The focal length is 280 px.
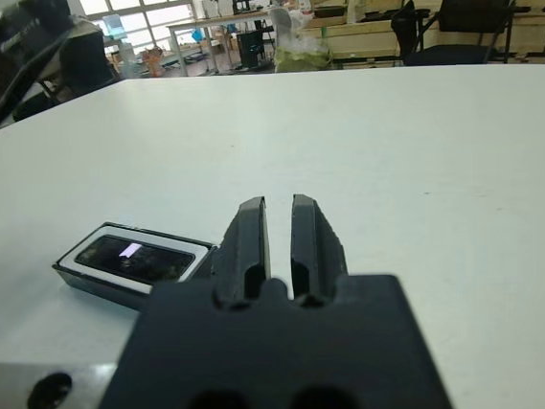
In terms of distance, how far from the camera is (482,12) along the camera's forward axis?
72.15 inches

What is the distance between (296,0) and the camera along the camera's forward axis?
289.1 centimetres

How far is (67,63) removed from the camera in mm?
1871

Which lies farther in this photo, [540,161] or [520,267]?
[540,161]

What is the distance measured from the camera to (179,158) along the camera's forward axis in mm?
370

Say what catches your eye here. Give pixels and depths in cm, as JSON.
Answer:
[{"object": "office chair", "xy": [472, 12], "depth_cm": 187.1}, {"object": "box", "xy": [110, 279], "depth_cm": 18.0}]

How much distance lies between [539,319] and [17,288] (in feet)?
1.114

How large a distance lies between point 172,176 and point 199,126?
163mm

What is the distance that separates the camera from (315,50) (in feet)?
7.932

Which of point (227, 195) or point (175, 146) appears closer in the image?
point (227, 195)

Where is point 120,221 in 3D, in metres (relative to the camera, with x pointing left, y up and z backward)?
(0.142, -0.016, -0.269)

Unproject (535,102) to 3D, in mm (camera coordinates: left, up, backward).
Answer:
(-334, 129, -347)

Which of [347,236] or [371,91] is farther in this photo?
[371,91]

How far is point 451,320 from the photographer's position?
0.144 metres

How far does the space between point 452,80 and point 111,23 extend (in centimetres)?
443.7

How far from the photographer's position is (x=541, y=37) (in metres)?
1.921

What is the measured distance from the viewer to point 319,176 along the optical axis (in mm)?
279

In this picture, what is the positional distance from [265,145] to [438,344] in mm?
283
